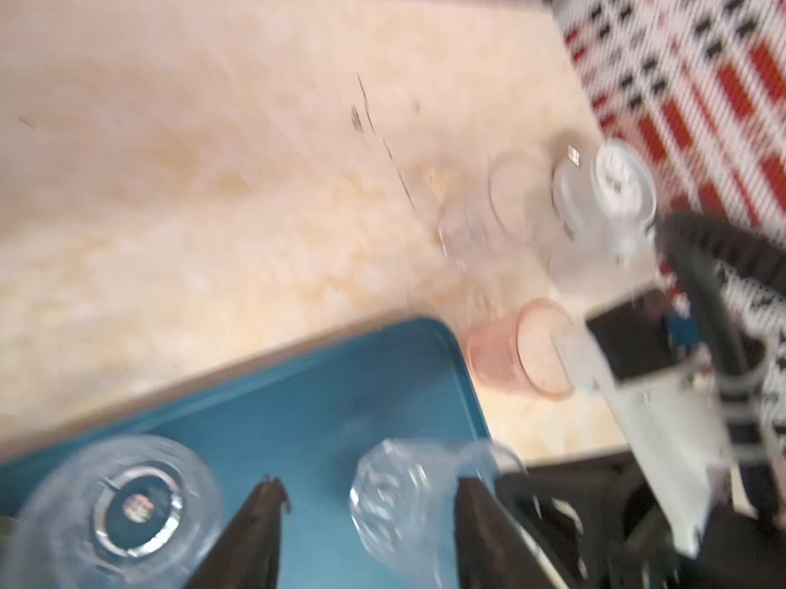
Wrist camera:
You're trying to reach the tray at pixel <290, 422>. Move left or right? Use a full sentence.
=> To center on the tray at pixel <290, 422>, the arm must translate left.
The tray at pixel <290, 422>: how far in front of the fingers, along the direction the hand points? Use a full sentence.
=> The forward offset of the tray at pixel <290, 422> from the gripper's fingertips along the gripper's pointing direction is 170 mm.
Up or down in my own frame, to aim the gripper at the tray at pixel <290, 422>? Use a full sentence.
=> In the gripper's frame, pointing straight at the tray at pixel <290, 422> requires the gripper to move down.
